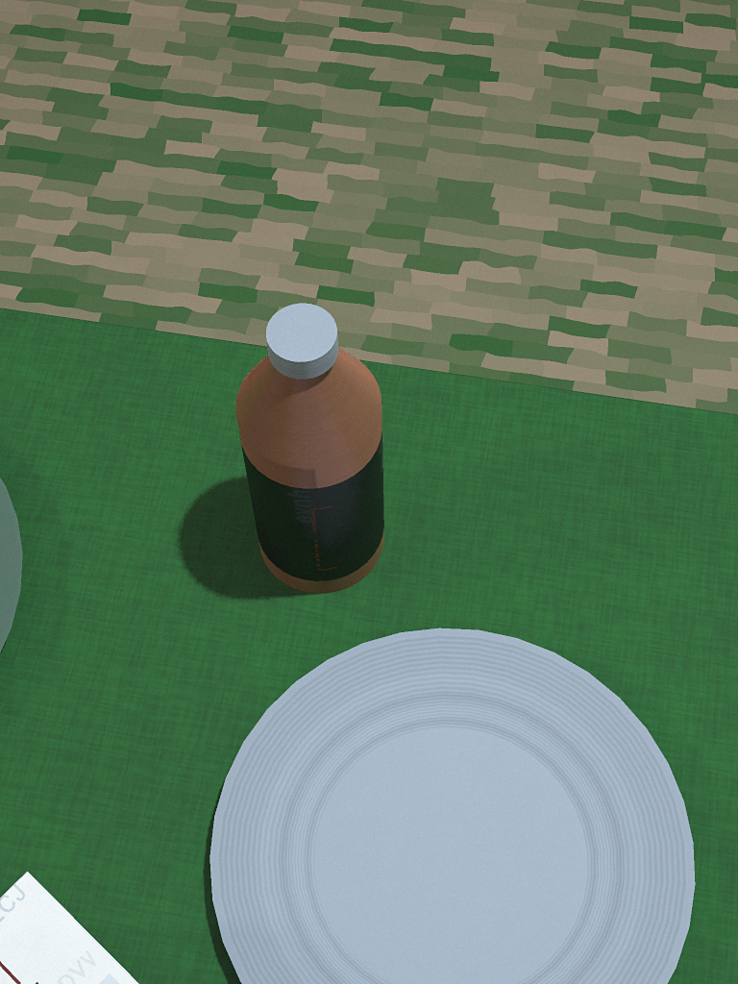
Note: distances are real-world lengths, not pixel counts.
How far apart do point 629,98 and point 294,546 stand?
5.295 ft

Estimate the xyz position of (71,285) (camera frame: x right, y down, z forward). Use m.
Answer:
(-0.402, -0.278, 2.029)

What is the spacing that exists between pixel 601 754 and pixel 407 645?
0.11 metres

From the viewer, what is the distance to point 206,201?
209.6 centimetres

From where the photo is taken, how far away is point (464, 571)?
782 mm

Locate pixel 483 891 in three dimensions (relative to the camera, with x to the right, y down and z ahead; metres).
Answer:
(0.053, 0.185, 0.698)

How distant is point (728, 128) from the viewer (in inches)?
84.42

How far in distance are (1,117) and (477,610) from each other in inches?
64.59

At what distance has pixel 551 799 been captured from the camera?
718 mm

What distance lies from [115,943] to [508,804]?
19.4 centimetres

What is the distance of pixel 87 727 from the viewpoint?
29.29 inches

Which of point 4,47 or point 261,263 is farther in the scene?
point 4,47

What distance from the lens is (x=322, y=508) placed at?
697 mm

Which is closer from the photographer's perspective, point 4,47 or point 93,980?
point 93,980

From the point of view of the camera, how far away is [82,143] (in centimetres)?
215.2

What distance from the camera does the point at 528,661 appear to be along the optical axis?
29.18 inches

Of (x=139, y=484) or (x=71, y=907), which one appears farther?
(x=139, y=484)
